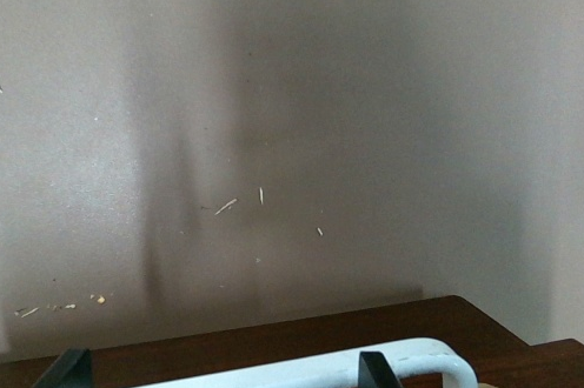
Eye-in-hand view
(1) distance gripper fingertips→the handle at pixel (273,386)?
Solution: 0.021 m
